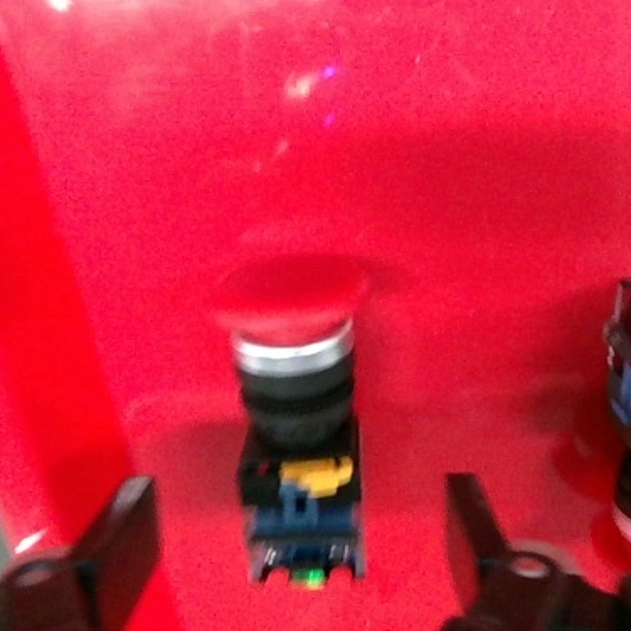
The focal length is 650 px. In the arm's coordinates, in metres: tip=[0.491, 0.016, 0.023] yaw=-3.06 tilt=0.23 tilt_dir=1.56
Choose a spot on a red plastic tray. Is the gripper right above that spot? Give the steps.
Red plastic tray: at (515, 91)
Where the gripper would land: (302, 529)
Error right in the picture ≈ 0.054 m
Error up in the picture ≈ 0.104 m
Picture right, in the arm's axes = (cos(yaw), sin(yaw)) = (cos(-3.06), sin(-3.06)) = (-0.997, -0.082)
Picture up, in the arm's axes = (-sin(yaw), cos(yaw)) = (0.082, -0.997)
Move = error right · picture right + error up · picture up = 0.054 · (-0.997, -0.082) + 0.104 · (0.082, -0.997) = (-0.045, -0.108) m
Target = tip + move = (0.491, 0.016) + (-0.045, -0.108) = (0.446, -0.092) m
Distance to move = √((-0.045)² + (-0.108)²) = 0.117 m
Lined up (within 0.02 m)? 0.117 ≥ 0.02, so no
